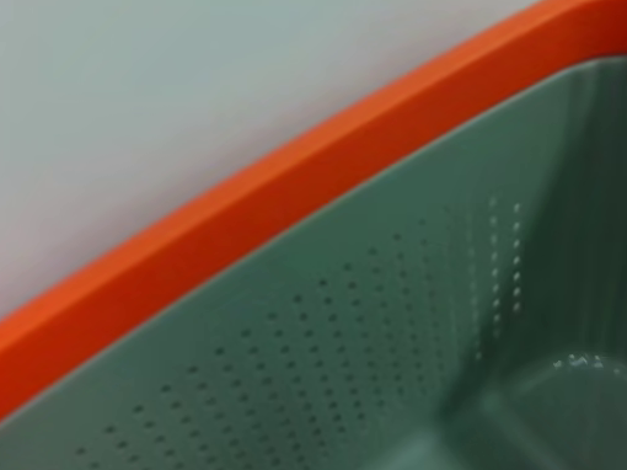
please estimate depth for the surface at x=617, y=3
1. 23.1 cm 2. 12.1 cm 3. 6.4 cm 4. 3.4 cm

1

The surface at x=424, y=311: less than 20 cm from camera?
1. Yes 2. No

2

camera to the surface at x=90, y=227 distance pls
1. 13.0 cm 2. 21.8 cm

2

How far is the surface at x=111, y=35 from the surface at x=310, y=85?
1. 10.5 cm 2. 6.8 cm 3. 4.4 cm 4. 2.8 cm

2

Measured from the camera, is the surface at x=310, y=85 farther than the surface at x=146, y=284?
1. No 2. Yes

2

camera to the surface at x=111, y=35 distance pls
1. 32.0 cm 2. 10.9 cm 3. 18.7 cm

3

